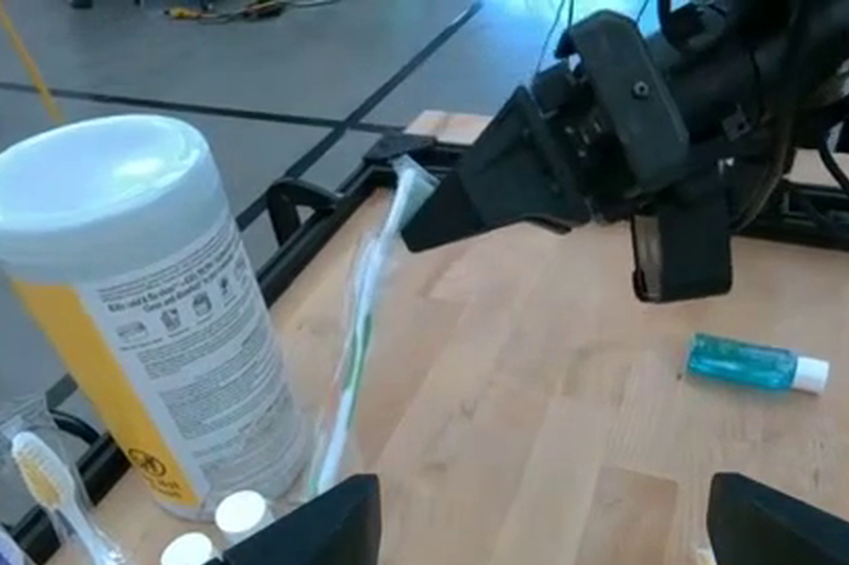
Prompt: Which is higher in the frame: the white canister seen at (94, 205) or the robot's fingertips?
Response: The white canister seen at (94, 205)

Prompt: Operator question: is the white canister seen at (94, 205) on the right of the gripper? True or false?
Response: False

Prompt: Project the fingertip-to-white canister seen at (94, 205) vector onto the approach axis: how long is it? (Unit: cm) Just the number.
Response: 18.4

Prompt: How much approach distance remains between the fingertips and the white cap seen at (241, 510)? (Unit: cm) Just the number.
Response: 16.6

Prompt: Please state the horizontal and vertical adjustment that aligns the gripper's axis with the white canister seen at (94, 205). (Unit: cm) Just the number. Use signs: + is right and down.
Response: -16.9, -2.9

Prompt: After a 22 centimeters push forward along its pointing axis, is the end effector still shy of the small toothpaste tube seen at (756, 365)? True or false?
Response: True

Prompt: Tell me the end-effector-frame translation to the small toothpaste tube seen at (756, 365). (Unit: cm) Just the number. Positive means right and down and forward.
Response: +17.6, +9.0, +33.3

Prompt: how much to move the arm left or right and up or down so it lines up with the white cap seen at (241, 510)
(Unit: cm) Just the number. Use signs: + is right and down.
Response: -11.8, +10.3

